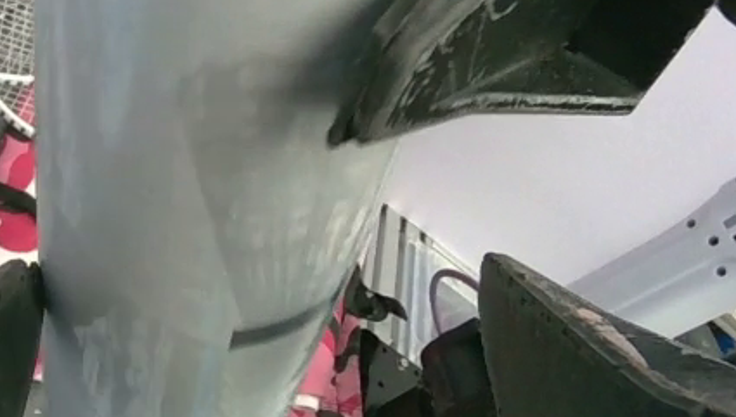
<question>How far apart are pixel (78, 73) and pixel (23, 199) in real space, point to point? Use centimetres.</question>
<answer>approx 43.6cm</answer>
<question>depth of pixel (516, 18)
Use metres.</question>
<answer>Depth: 0.098m.</answer>
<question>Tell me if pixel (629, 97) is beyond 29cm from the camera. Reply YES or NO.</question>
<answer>NO</answer>
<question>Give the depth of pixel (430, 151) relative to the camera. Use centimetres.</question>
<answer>Roughly 81.9cm from the viewpoint.</answer>
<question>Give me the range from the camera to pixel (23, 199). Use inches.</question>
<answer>It's roughly 18.8in from the lens.</answer>
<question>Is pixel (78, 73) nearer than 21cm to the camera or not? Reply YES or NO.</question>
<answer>YES</answer>
